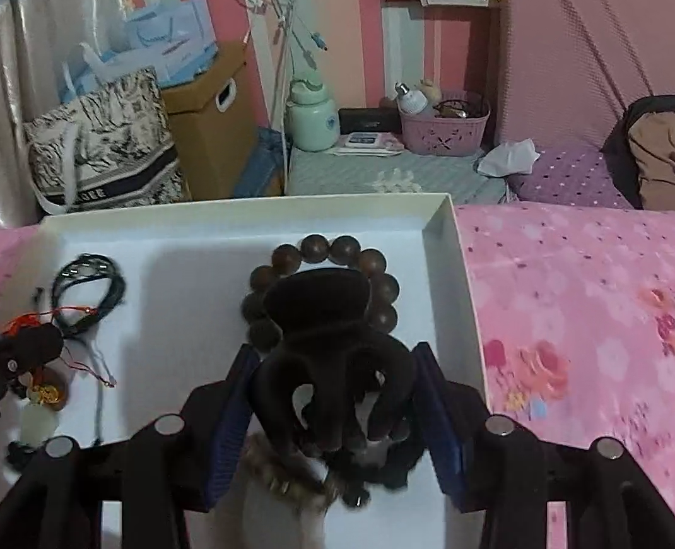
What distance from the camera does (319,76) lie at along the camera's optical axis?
74.5 cm

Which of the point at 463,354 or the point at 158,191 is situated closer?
the point at 463,354

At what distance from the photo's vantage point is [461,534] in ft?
0.474

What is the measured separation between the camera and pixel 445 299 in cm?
22.2

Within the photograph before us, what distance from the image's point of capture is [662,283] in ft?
0.670

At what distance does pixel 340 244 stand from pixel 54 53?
68.8cm

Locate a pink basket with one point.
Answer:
(445,125)

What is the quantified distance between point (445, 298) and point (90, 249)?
277mm

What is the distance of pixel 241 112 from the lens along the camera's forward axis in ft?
2.589

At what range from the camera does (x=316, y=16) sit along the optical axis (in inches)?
27.02

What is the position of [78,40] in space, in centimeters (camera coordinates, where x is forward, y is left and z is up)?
(57.6, 55.1, 48.6)

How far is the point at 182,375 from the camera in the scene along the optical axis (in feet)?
0.691

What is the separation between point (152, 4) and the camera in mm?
648

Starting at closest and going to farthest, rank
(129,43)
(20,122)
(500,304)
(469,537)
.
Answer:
(469,537) < (500,304) < (20,122) < (129,43)

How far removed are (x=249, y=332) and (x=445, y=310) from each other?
111 millimetres

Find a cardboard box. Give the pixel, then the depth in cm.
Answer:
(212, 118), 66.0 cm

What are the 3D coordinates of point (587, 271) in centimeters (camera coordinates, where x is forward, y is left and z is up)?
(22.1, -16.6, 0.0)

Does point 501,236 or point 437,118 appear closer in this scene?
point 501,236

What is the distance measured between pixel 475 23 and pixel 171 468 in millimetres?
894

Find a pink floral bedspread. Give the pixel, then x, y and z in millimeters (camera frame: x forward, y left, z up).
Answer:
(647, 341), at (182, -191, -45)
